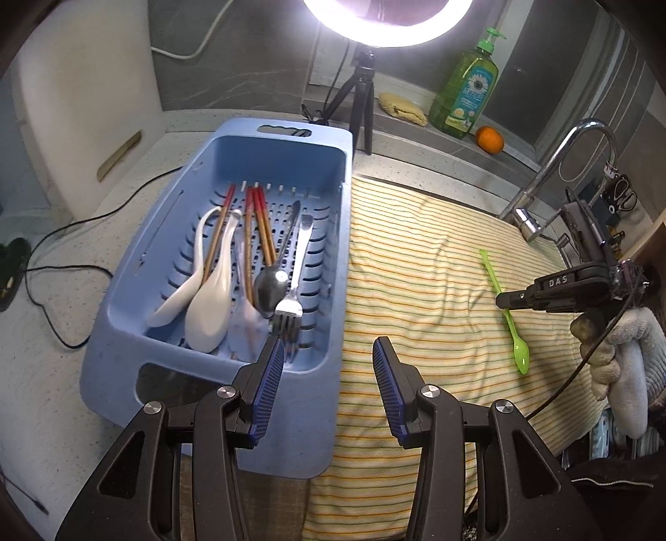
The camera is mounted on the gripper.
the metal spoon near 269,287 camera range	244 millimeters.
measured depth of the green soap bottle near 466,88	344 millimeters.
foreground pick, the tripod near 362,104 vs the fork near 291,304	The fork.
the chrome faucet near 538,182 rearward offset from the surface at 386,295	86 millimeters.
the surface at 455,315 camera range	253 millimeters.
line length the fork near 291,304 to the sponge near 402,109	421 millimeters.
